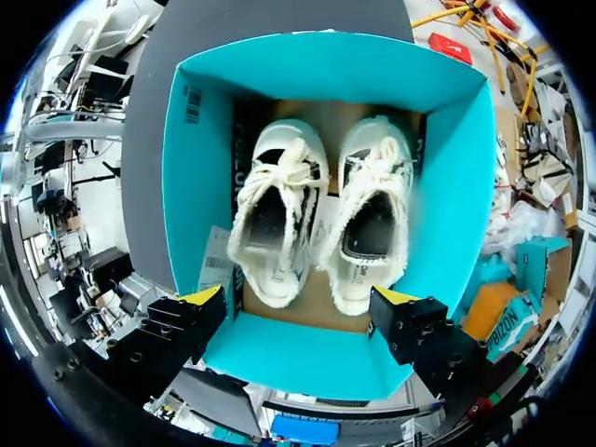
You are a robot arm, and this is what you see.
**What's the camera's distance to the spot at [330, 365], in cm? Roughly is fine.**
approximately 24 centimeters

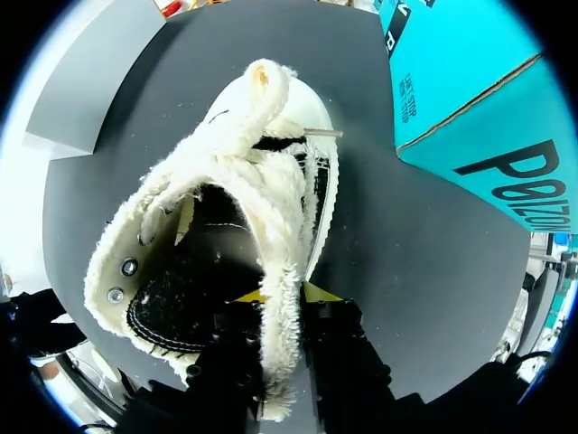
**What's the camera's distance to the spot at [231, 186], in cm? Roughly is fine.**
approximately 7 centimeters

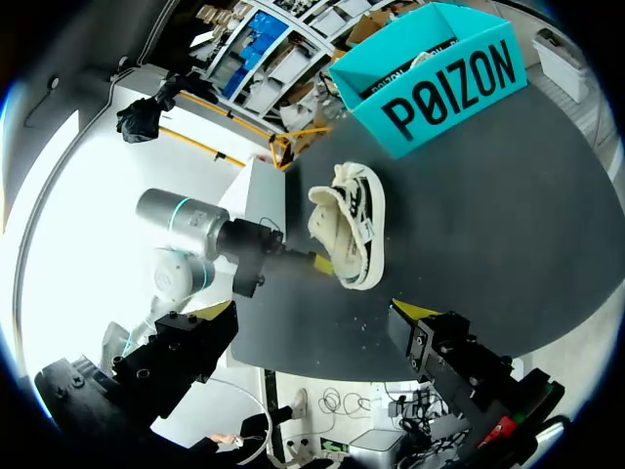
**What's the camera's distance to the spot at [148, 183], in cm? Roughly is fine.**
approximately 136 centimeters

